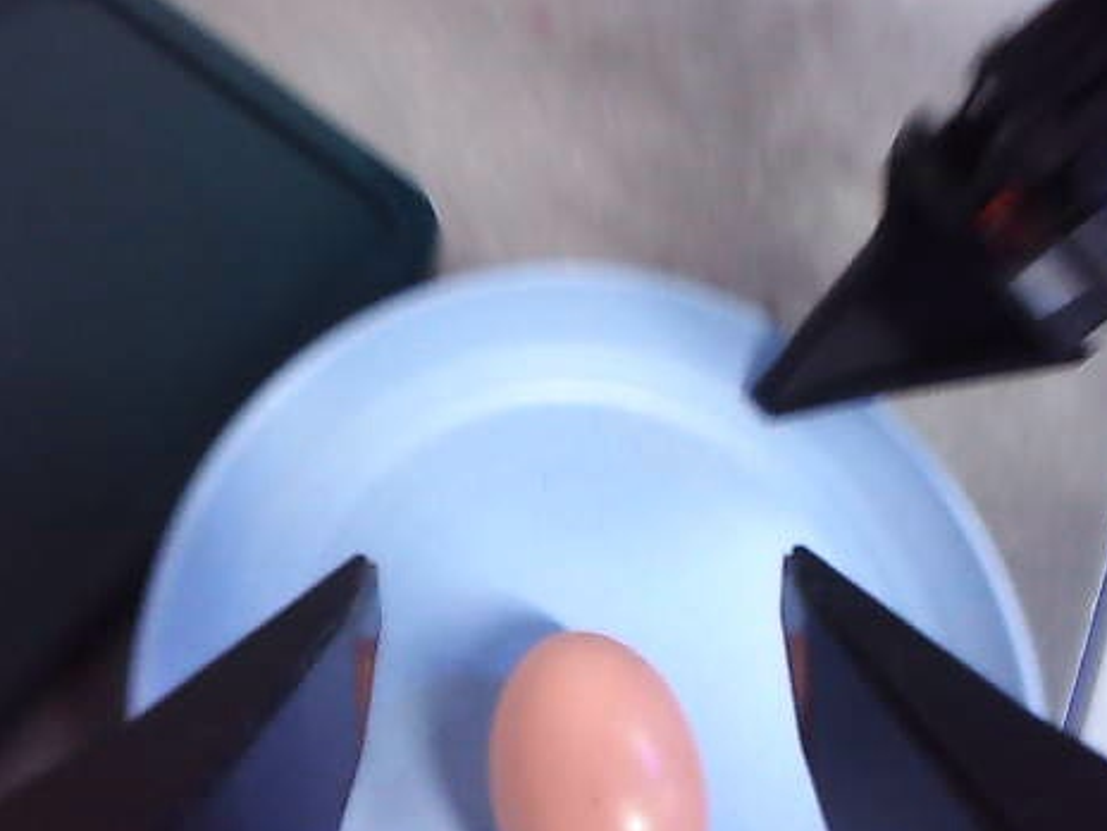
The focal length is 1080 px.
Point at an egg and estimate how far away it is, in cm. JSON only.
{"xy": [595, 762], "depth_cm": 20.8}
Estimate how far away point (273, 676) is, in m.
0.094
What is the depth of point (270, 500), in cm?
24.6
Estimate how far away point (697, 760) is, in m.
0.222
